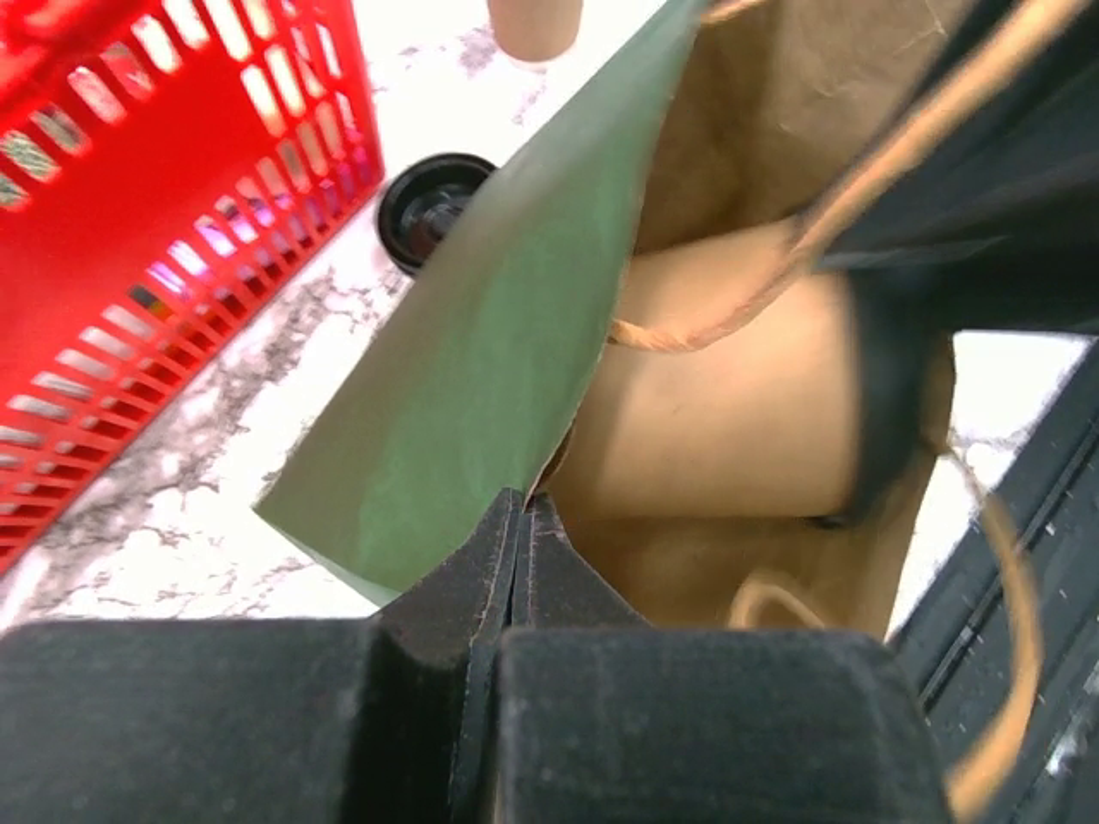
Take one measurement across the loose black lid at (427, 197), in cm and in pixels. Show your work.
True size ≈ 8.2 cm
Edges: (387, 250), (461, 154)
Size in pixels = √((461 - 387)² + (250 - 154)²) = 121 px
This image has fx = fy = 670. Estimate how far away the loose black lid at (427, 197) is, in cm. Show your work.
Depth = focal length · true size / size in pixels = 670 · 8.2 / 121 = 45.4 cm
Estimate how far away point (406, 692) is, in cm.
4.5
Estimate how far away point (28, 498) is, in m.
0.370
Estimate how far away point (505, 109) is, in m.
0.489
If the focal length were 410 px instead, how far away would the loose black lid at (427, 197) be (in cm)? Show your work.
Depth = focal length · true size / size in pixels = 410 · 8.2 / 121 = 27.8 cm
